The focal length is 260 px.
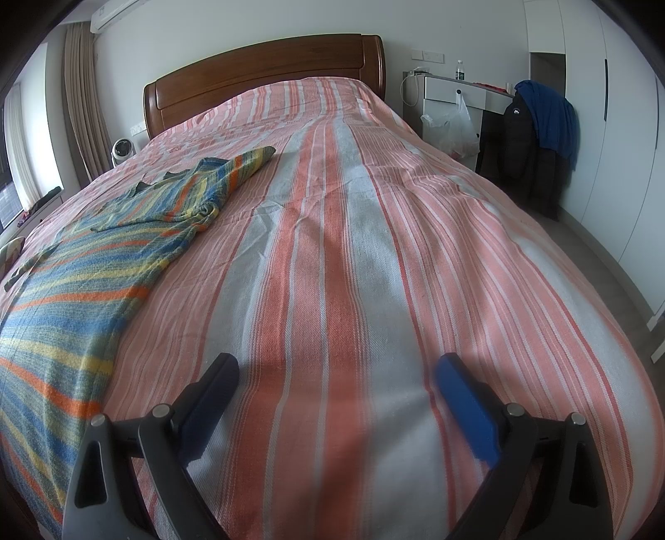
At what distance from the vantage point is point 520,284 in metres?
0.115

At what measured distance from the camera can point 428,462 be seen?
64 mm

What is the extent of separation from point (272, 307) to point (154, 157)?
3.194 feet

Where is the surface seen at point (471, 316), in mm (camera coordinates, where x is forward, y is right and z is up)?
(108, 63, -14)

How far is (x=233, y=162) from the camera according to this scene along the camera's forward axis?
28.3cm

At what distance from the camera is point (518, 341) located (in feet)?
0.307

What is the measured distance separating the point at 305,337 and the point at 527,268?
0.133m

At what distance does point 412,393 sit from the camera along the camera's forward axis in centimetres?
8.5

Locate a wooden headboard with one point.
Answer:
(266, 67)

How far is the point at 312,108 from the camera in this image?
1.036 m

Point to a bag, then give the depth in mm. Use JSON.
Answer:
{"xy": [453, 125], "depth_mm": 1121}

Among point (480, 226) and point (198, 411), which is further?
point (480, 226)

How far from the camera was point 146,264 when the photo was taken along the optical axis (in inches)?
5.89

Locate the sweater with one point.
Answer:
[83, 266]

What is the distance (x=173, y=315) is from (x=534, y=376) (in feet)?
0.588

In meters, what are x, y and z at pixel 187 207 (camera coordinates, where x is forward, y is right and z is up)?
(0.228, -0.157, 0.083)

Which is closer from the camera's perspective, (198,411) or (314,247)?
(198,411)

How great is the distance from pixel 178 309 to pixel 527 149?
1.724 m

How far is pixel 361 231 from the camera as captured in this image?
16.2 cm

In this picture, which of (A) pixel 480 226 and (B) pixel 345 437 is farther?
(A) pixel 480 226
